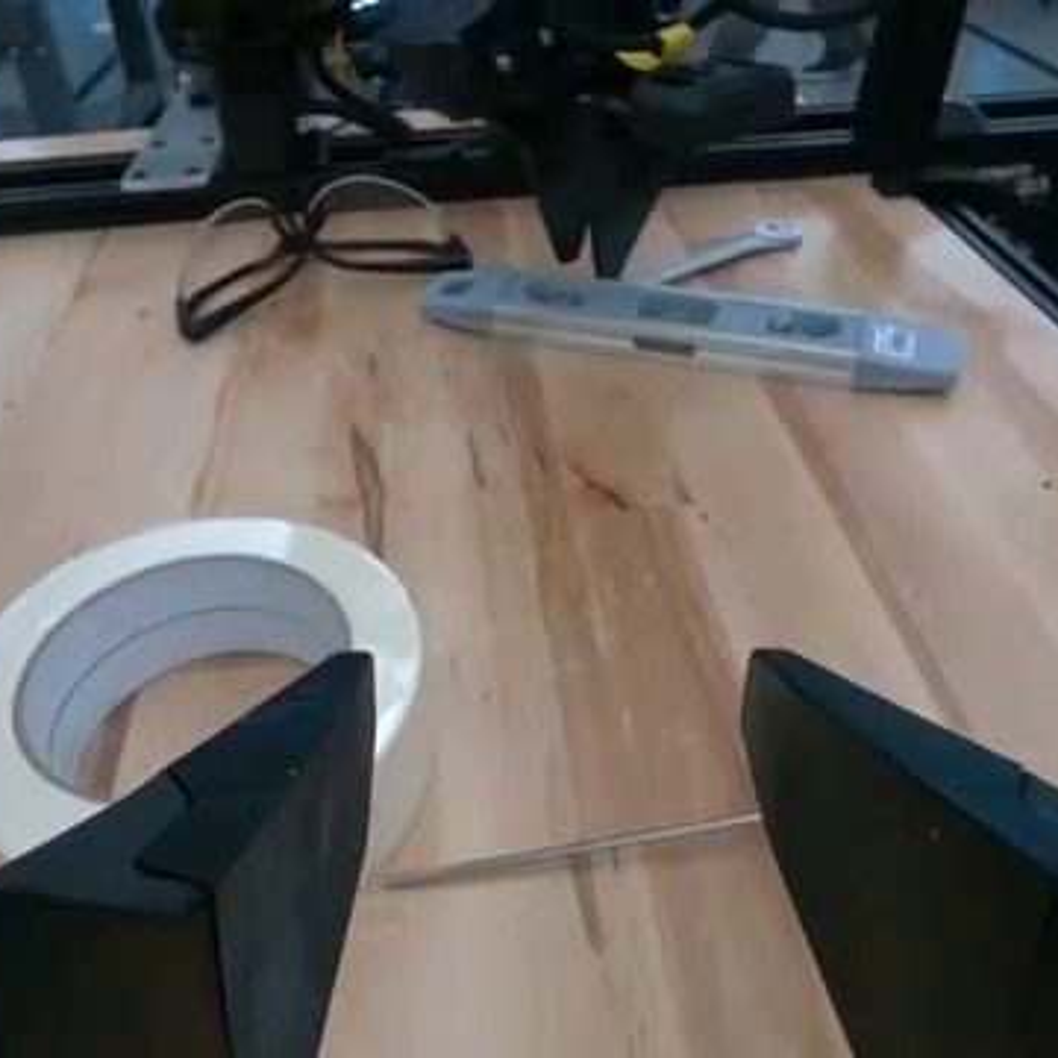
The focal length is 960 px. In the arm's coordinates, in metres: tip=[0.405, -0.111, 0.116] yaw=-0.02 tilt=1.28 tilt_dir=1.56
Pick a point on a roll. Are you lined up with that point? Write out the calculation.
Roll: pixel (183, 683)
Spot straight below the gripper: below the picture
Gap right in the picture ~ -0.101 m
Gap up in the picture ~ 0.119 m
Picture right, in the arm's axes = (cos(yaw), sin(yaw)) = (cos(-0.02), sin(-0.02)) = (1.000, -0.020)
Picture up, in the arm's axes = (-sin(yaw), cos(yaw)) = (0.020, 1.000)
Move = gap right * picture right + gap up * picture up = -0.101 * (1.000, -0.020) + 0.119 * (0.020, 1.000) = (-0.099, 0.121) m
Target = tip + move = (0.405, -0.111) + (-0.099, 0.121) = (0.306, 0.010) m
Distance to move = sqrt((-0.099)**2 + 0.121**2) = 0.156 m
Lined up (within 0.02 m)? 0.156 >= 0.02, so no
